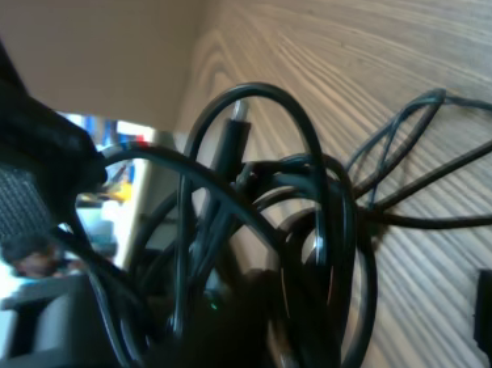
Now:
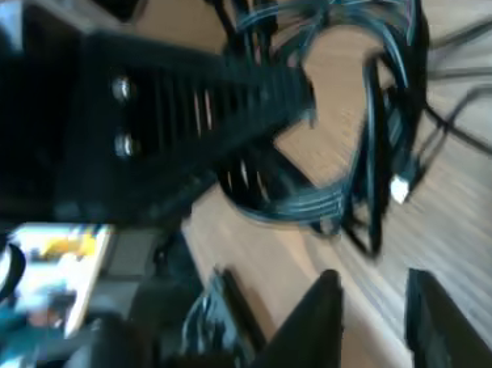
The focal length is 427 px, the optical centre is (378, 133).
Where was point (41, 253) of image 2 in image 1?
[85, 200]
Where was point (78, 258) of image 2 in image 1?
[119, 204]
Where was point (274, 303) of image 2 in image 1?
[254, 252]
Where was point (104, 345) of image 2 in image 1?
[79, 291]
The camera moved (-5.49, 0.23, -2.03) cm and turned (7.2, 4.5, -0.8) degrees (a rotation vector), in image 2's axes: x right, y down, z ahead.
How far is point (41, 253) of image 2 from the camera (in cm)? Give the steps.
Same point in image 1: (85, 200)
Lens distortion: too large to triangulate
Depth ≈ 171.7 cm
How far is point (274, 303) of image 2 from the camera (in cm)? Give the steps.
Same point in image 1: (254, 252)
Lens distortion: small
With the camera's turn undone = (254, 252) rotated by (-7.2, -4.5, 0.8) degrees = (208, 314)
Disparity in x = 208 − 274 = -66 px
Pixels from centre = 208 − 378 = -170 px
Depth = (focal length × move right − pixels from centre × move ahead) / disparity = (427 × (-5.49) − (-170) × (-2.03)) / (-66) = (-2344.23 − 345.1) / (-66) = -2689.33 / (-66) = 40.7 cm
